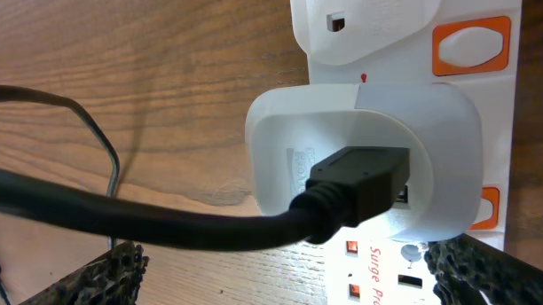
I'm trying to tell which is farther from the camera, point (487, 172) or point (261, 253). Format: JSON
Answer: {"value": "point (261, 253)"}
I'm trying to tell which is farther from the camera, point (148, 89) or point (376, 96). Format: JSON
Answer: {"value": "point (148, 89)"}
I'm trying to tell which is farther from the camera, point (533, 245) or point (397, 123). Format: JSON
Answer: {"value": "point (533, 245)"}
